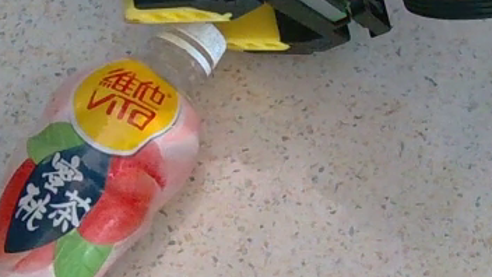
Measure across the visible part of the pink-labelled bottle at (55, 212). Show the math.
Physical size ≈ 5.3 cm
Edges: (8, 177), (117, 258)
Size in pixels = √((117 - 8)² + (258 - 177)²) = 136 px
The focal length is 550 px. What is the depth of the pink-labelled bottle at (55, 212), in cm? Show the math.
Distance from the camera = focal length × physical size / size in pixels = 550 × 5.3 / 136 = 21.4 cm
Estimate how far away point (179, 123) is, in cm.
22.4
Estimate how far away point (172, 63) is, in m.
0.24
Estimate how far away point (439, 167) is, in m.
0.28
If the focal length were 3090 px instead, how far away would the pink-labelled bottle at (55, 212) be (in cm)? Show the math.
Distance from the camera = focal length × physical size / size in pixels = 3090 × 5.3 / 136 = 120.4 cm
